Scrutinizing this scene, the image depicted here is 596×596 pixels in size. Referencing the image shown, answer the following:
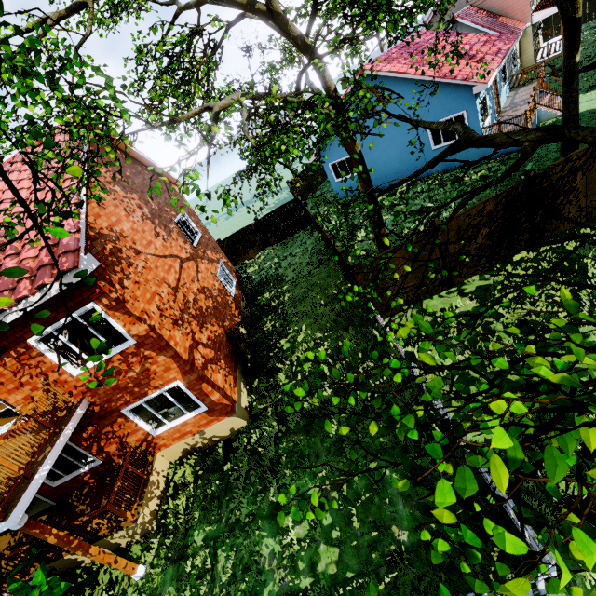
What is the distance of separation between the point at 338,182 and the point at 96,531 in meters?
22.3

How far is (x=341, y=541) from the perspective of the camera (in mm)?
6125

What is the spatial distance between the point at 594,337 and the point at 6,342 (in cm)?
1372

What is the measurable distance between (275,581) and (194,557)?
243cm

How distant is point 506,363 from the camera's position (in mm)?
2055

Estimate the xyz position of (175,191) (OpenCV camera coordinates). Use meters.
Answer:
(-5.98, -5.21, 14.55)

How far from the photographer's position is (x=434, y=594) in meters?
4.99

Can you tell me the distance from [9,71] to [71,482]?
38.0 ft

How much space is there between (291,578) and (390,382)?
489cm

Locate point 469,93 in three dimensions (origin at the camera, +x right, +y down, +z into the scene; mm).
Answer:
(8576, -10203, 14875)

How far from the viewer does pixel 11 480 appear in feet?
20.1

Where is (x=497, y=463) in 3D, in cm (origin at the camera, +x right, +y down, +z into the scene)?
(82, 68, 122)

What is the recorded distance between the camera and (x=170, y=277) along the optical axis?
9.84 m

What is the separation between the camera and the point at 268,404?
32.4ft

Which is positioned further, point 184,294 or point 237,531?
point 184,294

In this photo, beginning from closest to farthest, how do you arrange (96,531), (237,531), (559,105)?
1. (237,531)
2. (96,531)
3. (559,105)

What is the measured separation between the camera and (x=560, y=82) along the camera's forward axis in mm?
19922

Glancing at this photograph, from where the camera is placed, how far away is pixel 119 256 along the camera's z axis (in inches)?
308

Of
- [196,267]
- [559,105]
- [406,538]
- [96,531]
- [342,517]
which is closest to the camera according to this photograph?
[406,538]

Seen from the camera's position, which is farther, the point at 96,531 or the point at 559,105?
the point at 559,105

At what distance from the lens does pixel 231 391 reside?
9.80m

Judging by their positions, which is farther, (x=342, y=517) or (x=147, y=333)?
(x=147, y=333)

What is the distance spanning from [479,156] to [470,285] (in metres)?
10.6
